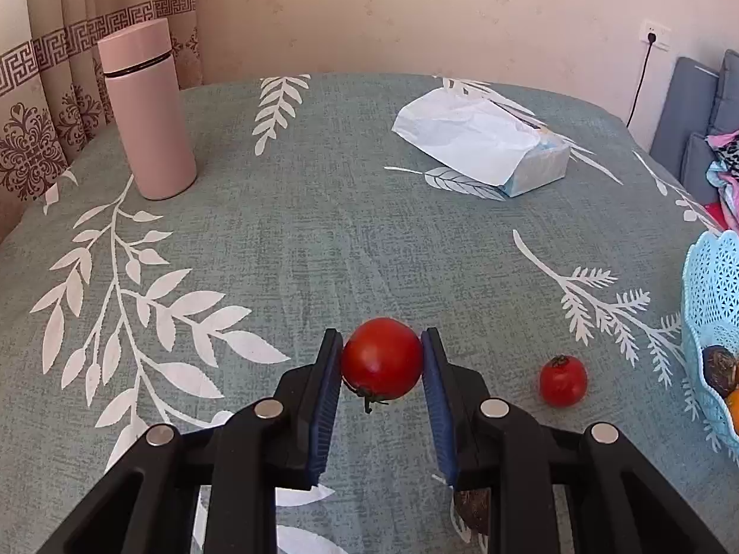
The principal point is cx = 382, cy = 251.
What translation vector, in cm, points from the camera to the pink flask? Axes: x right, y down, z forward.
(-19.4, -10.9, 24.7)

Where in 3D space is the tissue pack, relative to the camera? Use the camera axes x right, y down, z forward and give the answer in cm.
(8.8, -7.9, 29.4)

